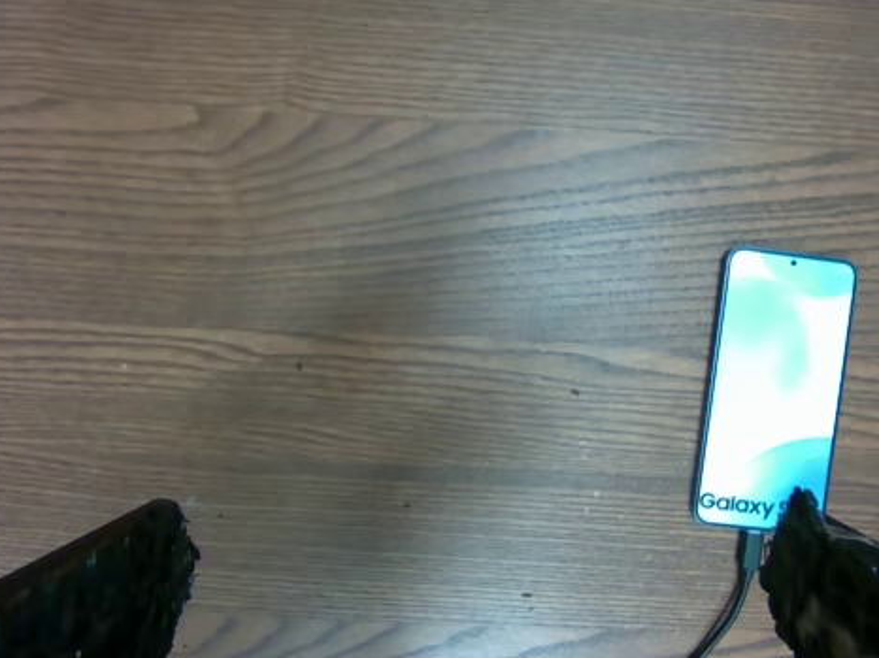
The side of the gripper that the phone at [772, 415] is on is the right.
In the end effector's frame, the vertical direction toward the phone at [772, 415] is down.
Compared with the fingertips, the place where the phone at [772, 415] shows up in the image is higher.
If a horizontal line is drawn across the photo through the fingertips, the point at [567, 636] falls below it.
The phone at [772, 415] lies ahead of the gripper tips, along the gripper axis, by 22 centimeters.
